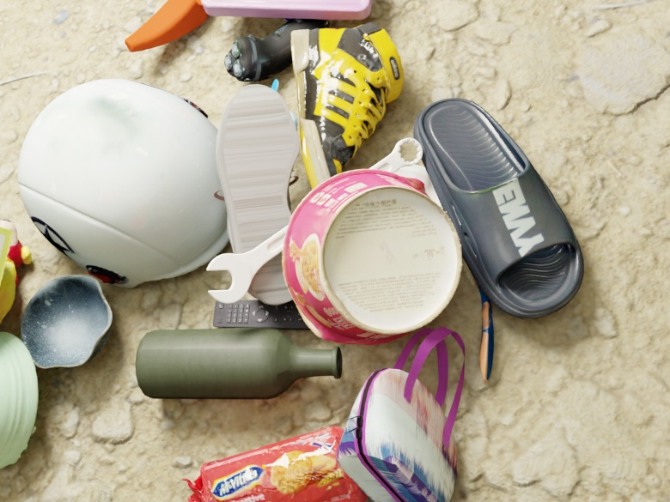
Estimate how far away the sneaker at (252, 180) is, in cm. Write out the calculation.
Opposite edges: (257, 83), (245, 297)
Physical size parallel to the image plane ≈ 23.1 cm
Size in the image = √((257 - 245)² + (297 - 83)²) = 214 px
Focal length ≈ 790 px
Depth = focal length · physical size / size in the image = 790 · 23.1 / 214 = 85.3 cm
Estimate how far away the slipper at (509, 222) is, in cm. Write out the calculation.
Opposite edges: (445, 99), (552, 313)
Physical size parallel to the image plane ≈ 24.0 cm
Size in the image = √((552 - 445)² + (313 - 99)²) = 239 px
Depth = focal length · physical size / size in the image = 790 · 24.0 / 239 = 79.3 cm
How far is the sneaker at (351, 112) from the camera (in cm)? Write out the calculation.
Opposite edges: (314, 28), (314, 187)
Physical size parallel to the image plane ≈ 17.7 cm
Size in the image = 187 - 28 = 159 px
Depth = focal length · physical size / size in the image = 790 · 17.7 / 159 = 87.9 cm
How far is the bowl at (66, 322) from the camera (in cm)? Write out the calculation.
Opposite edges: (66, 275), (66, 368)
Physical size parallel to the image plane ≈ 10.4 cm
Size in the image = 368 - 275 = 93 px
Depth = focal length · physical size / size in the image = 790 · 10.4 / 93 = 88.3 cm
